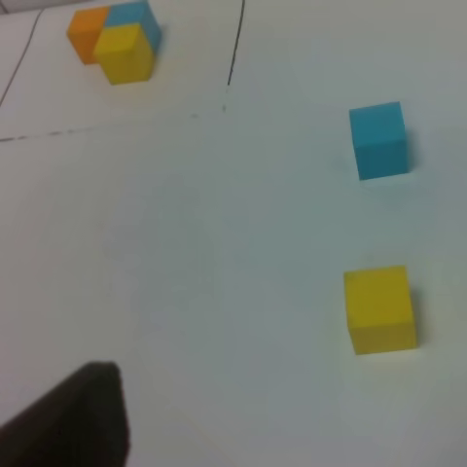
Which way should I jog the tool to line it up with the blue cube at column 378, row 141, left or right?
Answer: right
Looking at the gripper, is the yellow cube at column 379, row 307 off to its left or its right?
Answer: right
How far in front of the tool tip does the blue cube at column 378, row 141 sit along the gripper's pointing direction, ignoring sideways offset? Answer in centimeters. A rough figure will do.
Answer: 32 centimeters
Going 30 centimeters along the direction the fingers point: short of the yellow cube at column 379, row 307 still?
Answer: no
